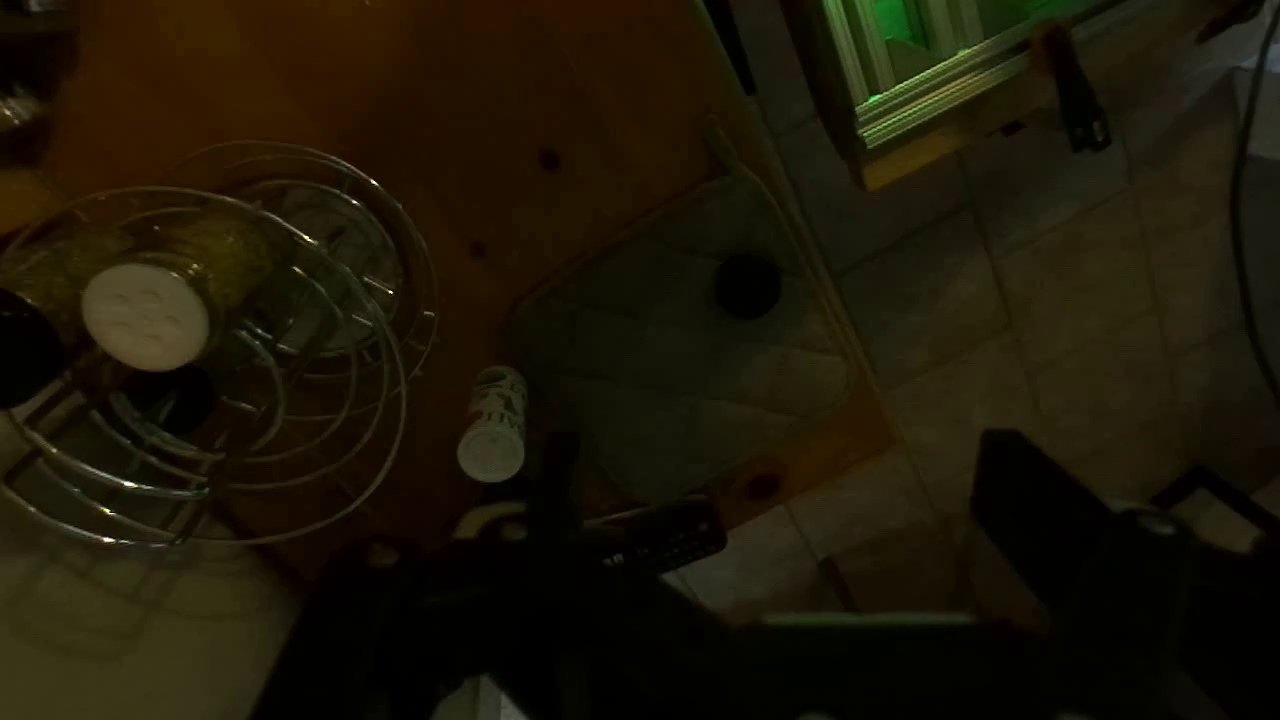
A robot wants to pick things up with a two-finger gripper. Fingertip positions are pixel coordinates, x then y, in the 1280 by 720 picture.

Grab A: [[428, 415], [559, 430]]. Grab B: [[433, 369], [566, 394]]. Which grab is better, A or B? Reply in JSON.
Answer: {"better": "A", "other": "slips"}

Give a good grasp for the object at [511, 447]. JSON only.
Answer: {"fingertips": [[446, 425], [540, 435]]}

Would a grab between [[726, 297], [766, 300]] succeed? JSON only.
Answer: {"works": false, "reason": "too_narrow"}

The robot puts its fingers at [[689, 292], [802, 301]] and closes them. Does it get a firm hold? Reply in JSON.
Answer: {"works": true}

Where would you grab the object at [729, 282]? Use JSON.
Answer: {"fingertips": [[700, 291], [799, 281]]}

